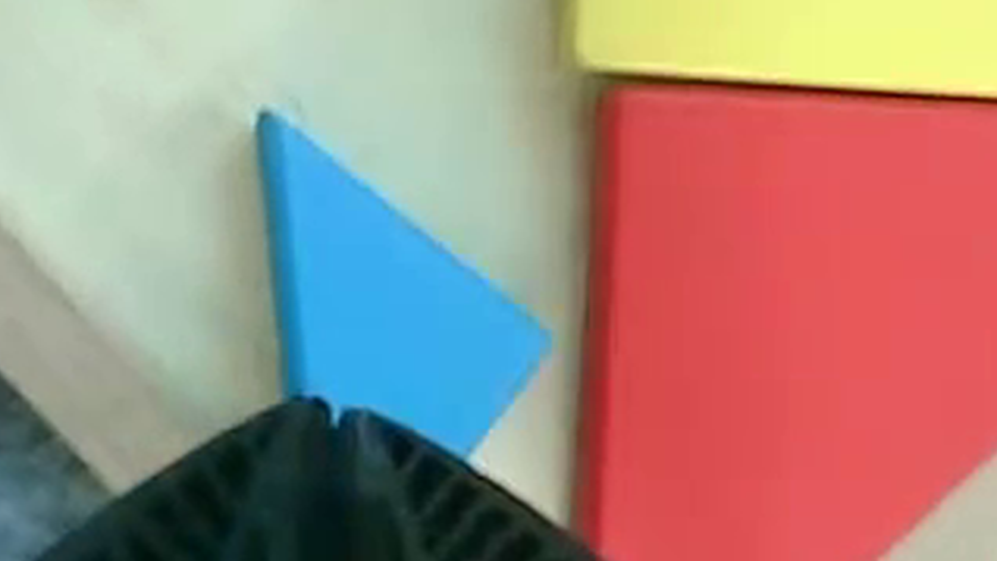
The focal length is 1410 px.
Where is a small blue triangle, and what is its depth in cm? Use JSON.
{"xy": [393, 327], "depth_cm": 12.6}
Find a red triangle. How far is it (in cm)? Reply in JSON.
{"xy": [844, 286], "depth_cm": 12.9}
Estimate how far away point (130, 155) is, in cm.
13.4
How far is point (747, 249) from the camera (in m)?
0.128
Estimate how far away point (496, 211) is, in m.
0.135
